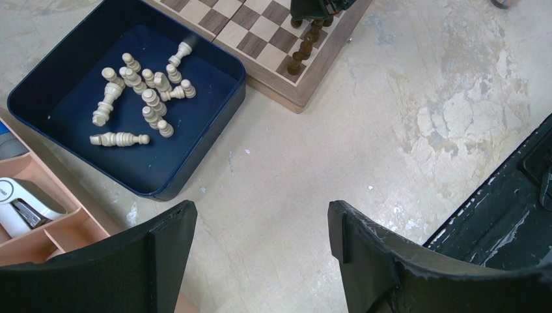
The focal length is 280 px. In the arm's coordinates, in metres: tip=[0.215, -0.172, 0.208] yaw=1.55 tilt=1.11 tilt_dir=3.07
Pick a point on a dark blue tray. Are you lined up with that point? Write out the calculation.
Dark blue tray: at (56, 96)
Spot straight below the gripper: (255, 225)
Gap right in the picture ≈ -0.240 m
Gap up in the picture ≈ 0.143 m
Picture right, in the arm's axes = (cos(yaw), sin(yaw)) = (cos(1.55), sin(1.55)) = (0.021, 1.000)
Picture up, in the arm's axes = (-sin(yaw), cos(yaw)) = (-1.000, 0.021)
Move = gap right × picture right + gap up × picture up = -0.240 × (0.021, 1.000) + 0.143 × (-1.000, 0.021) = (-0.148, -0.237) m
New position = tip + move = (0.215, -0.172) + (-0.148, -0.237) = (0.067, -0.409) m
Length of the move = √((-0.148)² + (-0.237)²) = 0.279 m
Lined up (within 0.02 m)? 0.279 ≥ 0.02, so no
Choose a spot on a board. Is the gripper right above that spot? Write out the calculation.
Board: at (246, 25)
Spot straight below the gripper: (255, 225)
Gap right in the picture ≈ -0.021 m
Gap up in the picture ≈ 0.253 m
Picture right, in the arm's axes = (cos(yaw), sin(yaw)) = (cos(1.55), sin(1.55)) = (0.021, 1.000)
Picture up, in the arm's axes = (-sin(yaw), cos(yaw)) = (-1.000, 0.021)
Move = gap right × picture right + gap up × picture up = -0.021 × (0.021, 1.000) + 0.253 × (-1.000, 0.021) = (-0.253, -0.016) m
New position = tip + move = (0.215, -0.172) + (-0.253, -0.016) = (-0.038, -0.188) m
Length of the move = √((-0.253)² + (-0.016)²) = 0.254 m
Lined up (within 0.02 m)? 0.254 ≥ 0.02, so no
